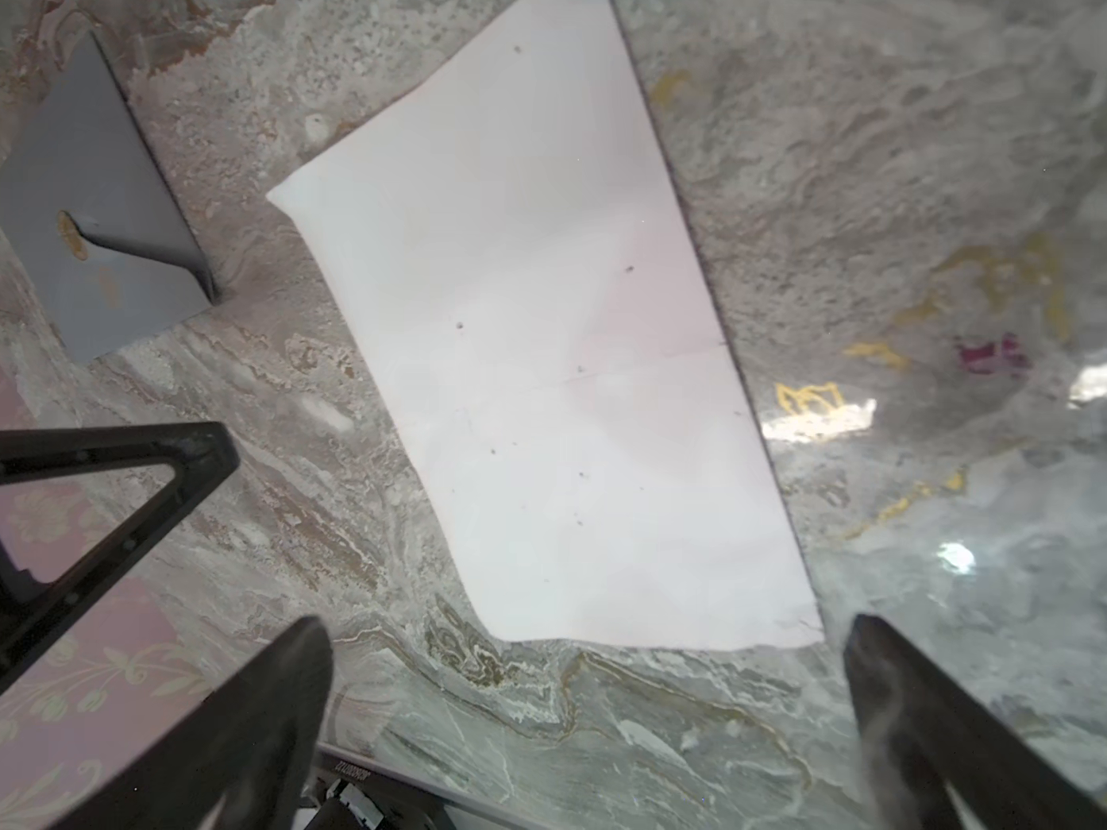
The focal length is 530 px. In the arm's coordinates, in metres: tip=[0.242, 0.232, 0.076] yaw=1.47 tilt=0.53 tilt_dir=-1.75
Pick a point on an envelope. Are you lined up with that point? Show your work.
Envelope: pixel (86, 216)
Going straight down, the gripper lands at: (705, 458)
Offset right in the picture ≈ -0.324 m
Offset up in the picture ≈ 0.027 m
Picture right, in the arm's axes = (cos(yaw), sin(yaw)) = (cos(1.47), sin(1.47)) = (0.101, 0.995)
Picture up, in the arm's axes = (-sin(yaw), cos(yaw)) = (-0.995, 0.101)
Move = offset right · picture right + offset up · picture up = -0.324 · (0.101, 0.995) + 0.027 · (-0.995, 0.101) = (-0.060, -0.320) m
New position = tip + move = (0.242, 0.232) + (-0.060, -0.320) = (0.182, -0.088) m
Length of the move = √((-0.060)² + (-0.320)²) = 0.326 m
Lined up (within 0.02 m)? 0.326 ≥ 0.02, so no
